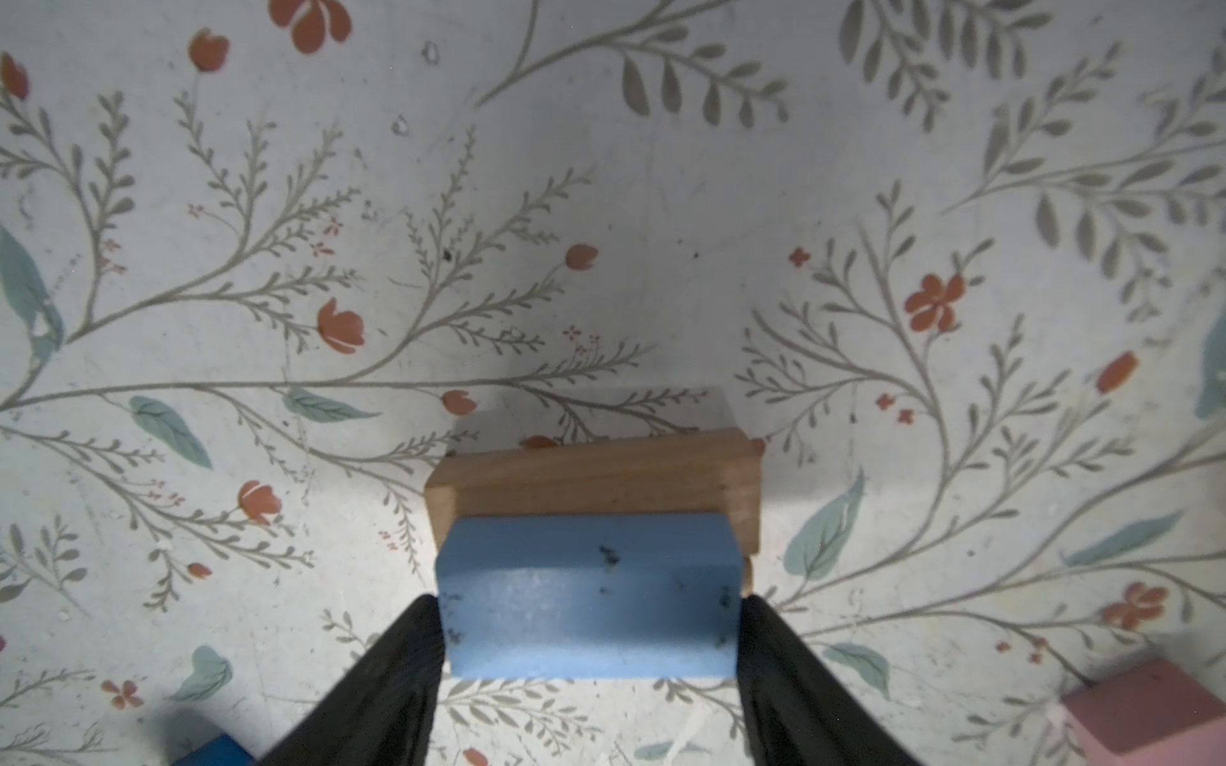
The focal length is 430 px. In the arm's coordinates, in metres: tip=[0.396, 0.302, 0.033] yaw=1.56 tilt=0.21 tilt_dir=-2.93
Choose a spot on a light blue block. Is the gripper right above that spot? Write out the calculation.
Light blue block: pixel (588, 597)
Where the gripper would land: (586, 619)
Gap right in the picture ~ 0.001 m
Gap up in the picture ~ 0.011 m
Picture right, in the arm's axes = (cos(yaw), sin(yaw)) = (cos(1.56), sin(1.56)) = (0.011, 1.000)
Picture up, in the arm's axes = (-sin(yaw), cos(yaw)) = (-1.000, 0.011)
Move = gap right * picture right + gap up * picture up = 0.001 * (0.011, 1.000) + 0.011 * (-1.000, 0.011) = (-0.011, 0.001) m
Goal = tip + move = (0.396, 0.302) + (-0.011, 0.001) = (0.385, 0.303) m
Distance to move = sqrt((-0.011)**2 + 0.001**2) = 0.011 m
Lined up (within 0.02 m)? 0.011 < 0.02, so yes
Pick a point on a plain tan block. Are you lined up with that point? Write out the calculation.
Plain tan block: pixel (591, 477)
Where the gripper would land: (586, 619)
Gap right in the picture ~ 0.001 m
Gap up in the picture ~ 0.028 m
Picture right, in the arm's axes = (cos(yaw), sin(yaw)) = (cos(1.56), sin(1.56)) = (0.011, 1.000)
Picture up, in the arm's axes = (-sin(yaw), cos(yaw)) = (-1.000, 0.011)
Move = gap right * picture right + gap up * picture up = 0.001 * (0.011, 1.000) + 0.028 * (-1.000, 0.011) = (-0.028, 0.001) m
Goal = tip + move = (0.396, 0.302) + (-0.028, 0.001) = (0.368, 0.303) m
Distance to move = sqrt((-0.028)**2 + 0.001**2) = 0.028 m
Lined up (within 0.02 m)? 0.028 >= 0.02, so no
